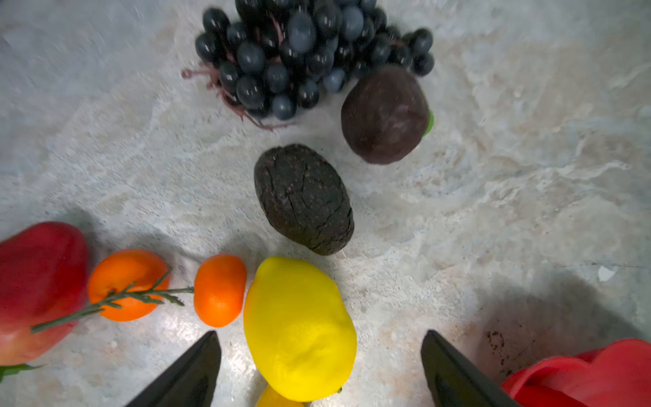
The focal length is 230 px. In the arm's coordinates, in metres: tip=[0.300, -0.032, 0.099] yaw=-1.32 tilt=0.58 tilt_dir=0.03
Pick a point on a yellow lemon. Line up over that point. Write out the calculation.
Yellow lemon: at (299, 328)
Where the gripper would land: (309, 311)
Offset right in the image ≈ -0.006 m
Offset up in the image ≈ -0.008 m
Image right, in the arm's axes = (cos(yaw), sin(yaw)) = (cos(-1.32), sin(-1.32)) = (0.248, -0.969)
Image up, in the arm's axes = (-sin(yaw), cos(yaw)) = (0.969, 0.248)
Move = offset right × image right + offset up × image up = -0.006 × (0.248, -0.969) + (-0.008) × (0.969, 0.248) = (-0.009, 0.004) m
New position = tip + move = (0.300, -0.032) + (-0.009, 0.004) = (0.291, -0.028) m
Distance to move = √((-0.009)² + 0.004²) = 0.010 m
Lined up to begin with (within 0.02 m)? 0.010 < 0.02, so yes
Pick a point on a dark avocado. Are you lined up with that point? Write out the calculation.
Dark avocado: at (302, 199)
Where the gripper would land: (309, 311)
Offset right in the image ≈ -0.004 m
Offset up in the image ≈ 0.060 m
Image right, in the arm's axes = (cos(yaw), sin(yaw)) = (cos(-1.32), sin(-1.32)) = (0.248, -0.969)
Image up, in the arm's axes = (-sin(yaw), cos(yaw)) = (0.969, 0.248)
Move = offset right × image right + offset up × image up = -0.004 × (0.248, -0.969) + 0.060 × (0.969, 0.248) = (0.057, 0.019) m
New position = tip + move = (0.300, -0.032) + (0.057, 0.019) = (0.357, -0.013) m
Distance to move = √(0.057² + 0.019²) = 0.060 m
Lined up (within 0.02 m)? 0.060 ≥ 0.02, so no
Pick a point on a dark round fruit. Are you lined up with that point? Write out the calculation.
Dark round fruit: at (385, 114)
Where the gripper would land: (309, 311)
Offset right in the image ≈ 0.048 m
Offset up in the image ≈ 0.111 m
Image right, in the arm's axes = (cos(yaw), sin(yaw)) = (cos(-1.32), sin(-1.32)) = (0.248, -0.969)
Image up, in the arm's axes = (-sin(yaw), cos(yaw)) = (0.969, 0.248)
Move = offset right × image right + offset up × image up = 0.048 × (0.248, -0.969) + 0.111 × (0.969, 0.248) = (0.119, -0.019) m
New position = tip + move = (0.300, -0.032) + (0.119, -0.019) = (0.419, -0.051) m
Distance to move = √(0.119² + (-0.019)²) = 0.121 m
Lined up (within 0.02 m)? 0.121 ≥ 0.02, so no
